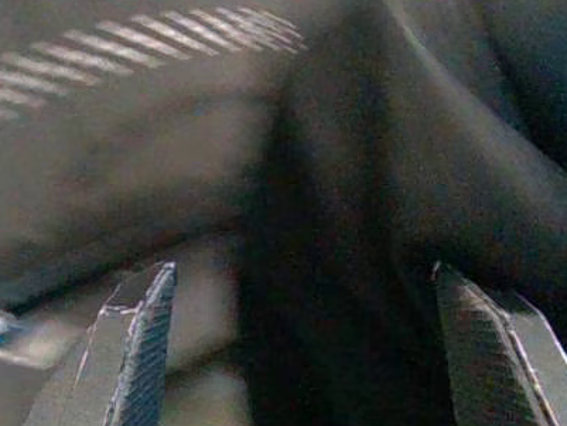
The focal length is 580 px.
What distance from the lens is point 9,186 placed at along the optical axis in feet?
1.187

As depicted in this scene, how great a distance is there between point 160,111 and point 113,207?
0.261 feet

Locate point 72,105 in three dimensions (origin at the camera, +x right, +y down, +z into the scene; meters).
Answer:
(-0.144, -0.073, 0.377)

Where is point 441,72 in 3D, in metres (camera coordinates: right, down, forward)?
(0.029, -0.026, 0.109)

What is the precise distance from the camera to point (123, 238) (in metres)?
0.418

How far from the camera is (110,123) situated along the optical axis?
0.399 metres

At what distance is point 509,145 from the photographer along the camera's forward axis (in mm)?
102

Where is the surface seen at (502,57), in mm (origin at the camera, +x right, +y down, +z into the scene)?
(39, -28, 108)

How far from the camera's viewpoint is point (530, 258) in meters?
0.098

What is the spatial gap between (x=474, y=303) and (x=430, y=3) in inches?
2.37

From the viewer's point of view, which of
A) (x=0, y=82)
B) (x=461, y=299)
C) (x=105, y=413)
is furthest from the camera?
(x=0, y=82)

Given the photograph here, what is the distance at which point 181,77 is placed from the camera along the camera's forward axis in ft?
1.396

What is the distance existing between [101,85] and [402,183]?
325 mm

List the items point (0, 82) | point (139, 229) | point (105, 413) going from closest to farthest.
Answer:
point (105, 413) < point (0, 82) < point (139, 229)

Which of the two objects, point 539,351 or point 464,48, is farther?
point 464,48

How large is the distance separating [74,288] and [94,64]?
15.5 centimetres

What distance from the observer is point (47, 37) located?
0.357 metres

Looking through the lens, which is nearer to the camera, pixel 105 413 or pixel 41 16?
pixel 105 413

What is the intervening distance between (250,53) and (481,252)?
38.5 cm

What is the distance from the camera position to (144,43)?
401 millimetres

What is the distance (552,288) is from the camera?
9.8 centimetres

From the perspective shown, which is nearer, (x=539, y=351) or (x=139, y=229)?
(x=539, y=351)

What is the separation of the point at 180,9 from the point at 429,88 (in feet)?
1.132
